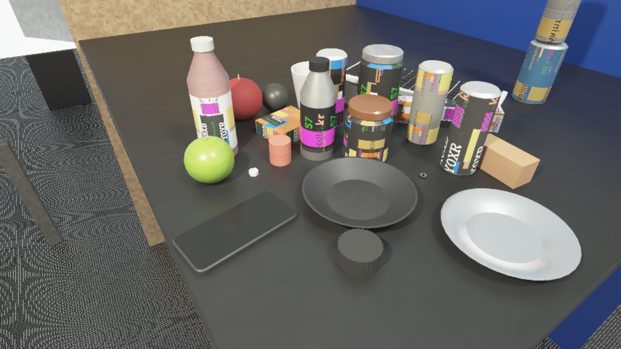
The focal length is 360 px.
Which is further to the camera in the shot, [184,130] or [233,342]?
[184,130]

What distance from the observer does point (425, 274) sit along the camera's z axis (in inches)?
15.69

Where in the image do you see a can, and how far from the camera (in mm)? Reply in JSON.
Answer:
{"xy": [428, 102], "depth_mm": 571}

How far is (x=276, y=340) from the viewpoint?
0.335m

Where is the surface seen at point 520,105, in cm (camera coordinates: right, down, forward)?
(44.4, -14.6, 75.8)

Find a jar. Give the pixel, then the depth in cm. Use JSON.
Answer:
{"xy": [368, 127], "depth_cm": 51.9}

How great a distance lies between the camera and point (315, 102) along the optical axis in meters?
0.521

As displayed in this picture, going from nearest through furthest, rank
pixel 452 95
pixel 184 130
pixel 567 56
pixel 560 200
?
1. pixel 560 200
2. pixel 184 130
3. pixel 452 95
4. pixel 567 56

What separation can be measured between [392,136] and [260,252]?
1.138 feet

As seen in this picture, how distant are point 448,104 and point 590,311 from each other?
987 mm

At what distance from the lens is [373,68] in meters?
0.578

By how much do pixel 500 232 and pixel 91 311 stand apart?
149.3 centimetres

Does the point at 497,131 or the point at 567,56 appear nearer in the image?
the point at 497,131

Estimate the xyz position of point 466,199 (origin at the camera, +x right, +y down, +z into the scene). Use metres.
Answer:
(0.211, 0.034, 0.484)

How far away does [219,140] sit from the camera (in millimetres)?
509

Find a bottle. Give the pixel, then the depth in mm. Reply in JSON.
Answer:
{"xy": [211, 94], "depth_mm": 510}

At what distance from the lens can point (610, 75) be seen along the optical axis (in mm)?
907

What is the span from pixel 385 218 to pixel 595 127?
1.718ft

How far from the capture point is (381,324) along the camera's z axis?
349mm

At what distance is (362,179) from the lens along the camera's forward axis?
533 millimetres
